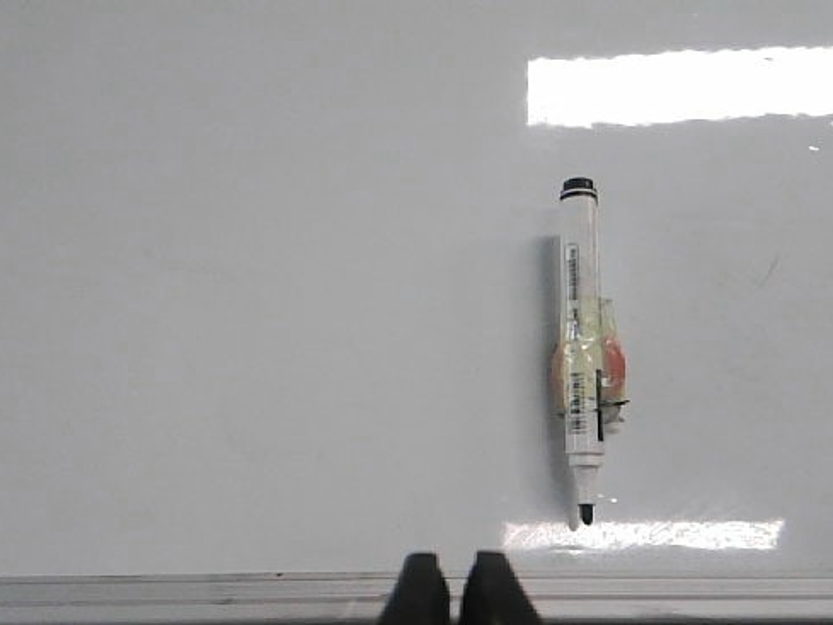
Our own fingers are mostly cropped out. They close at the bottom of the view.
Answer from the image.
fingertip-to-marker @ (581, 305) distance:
22.4cm.
